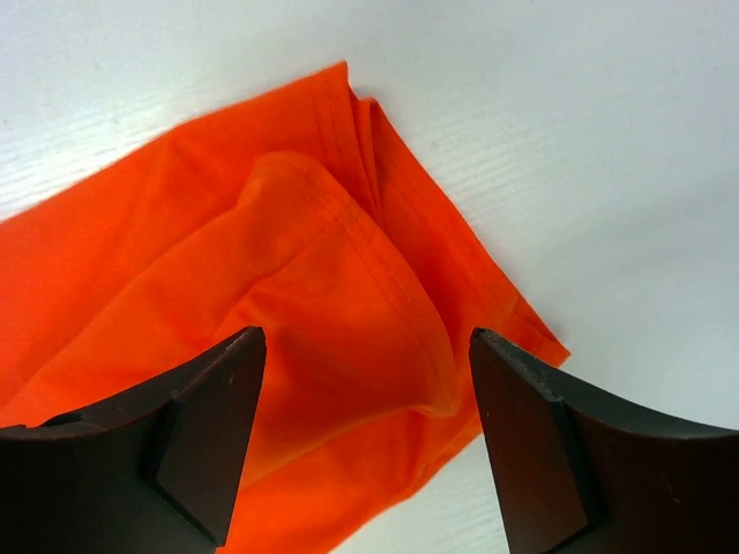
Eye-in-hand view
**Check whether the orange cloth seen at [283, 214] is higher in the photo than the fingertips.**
yes

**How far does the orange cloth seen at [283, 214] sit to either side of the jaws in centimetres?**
left: 3.1

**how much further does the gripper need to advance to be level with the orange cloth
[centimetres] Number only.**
4.5

